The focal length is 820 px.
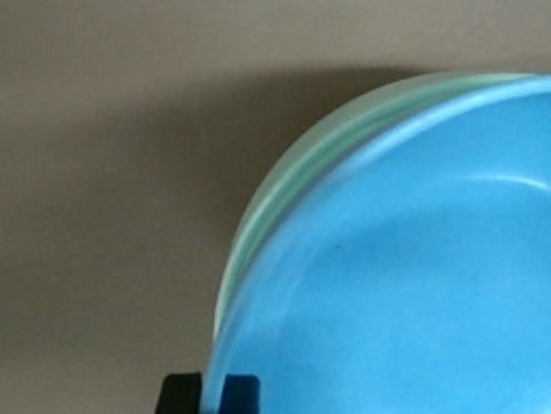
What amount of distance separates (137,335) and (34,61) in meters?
0.09

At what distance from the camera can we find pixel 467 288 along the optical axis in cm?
17.9

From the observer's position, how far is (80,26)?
22.1 centimetres

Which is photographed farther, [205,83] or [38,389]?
[38,389]

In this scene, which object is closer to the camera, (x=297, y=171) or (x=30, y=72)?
(x=297, y=171)

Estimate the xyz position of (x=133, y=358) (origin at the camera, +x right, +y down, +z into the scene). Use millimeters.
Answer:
(-46, 48, 267)

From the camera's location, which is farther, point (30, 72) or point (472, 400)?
point (30, 72)

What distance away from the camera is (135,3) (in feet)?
0.72

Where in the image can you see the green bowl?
(310,164)

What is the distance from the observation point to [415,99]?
16.9 cm

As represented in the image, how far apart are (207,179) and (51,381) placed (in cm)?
8.4

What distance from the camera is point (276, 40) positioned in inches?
9.13

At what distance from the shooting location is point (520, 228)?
175mm

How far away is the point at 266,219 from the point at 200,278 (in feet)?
0.30

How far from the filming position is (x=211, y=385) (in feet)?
0.50

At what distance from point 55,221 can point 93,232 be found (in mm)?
12

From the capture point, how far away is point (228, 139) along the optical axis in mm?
242

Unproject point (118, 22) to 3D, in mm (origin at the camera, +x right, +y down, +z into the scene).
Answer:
(-44, -52, 223)
